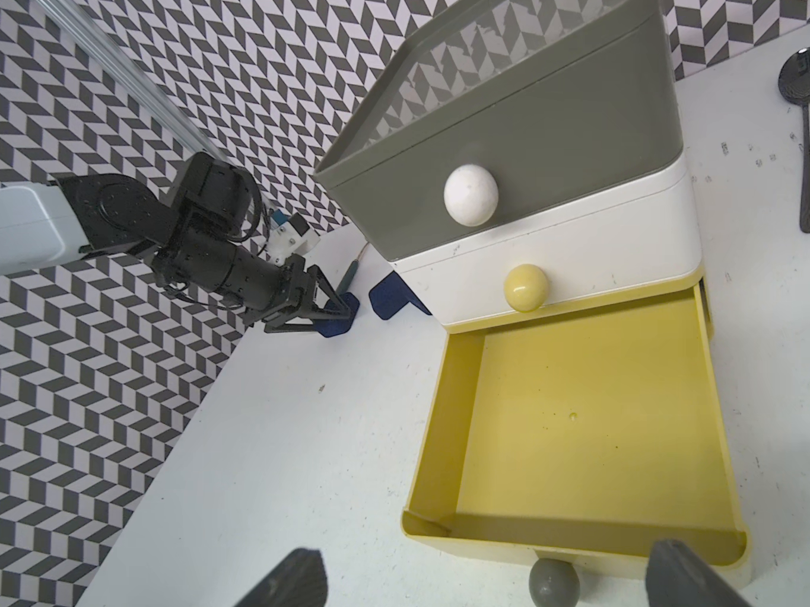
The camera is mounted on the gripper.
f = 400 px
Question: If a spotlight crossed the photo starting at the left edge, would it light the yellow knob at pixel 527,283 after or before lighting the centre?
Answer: After.

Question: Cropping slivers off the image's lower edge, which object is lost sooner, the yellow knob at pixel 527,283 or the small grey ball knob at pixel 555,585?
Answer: The small grey ball knob.

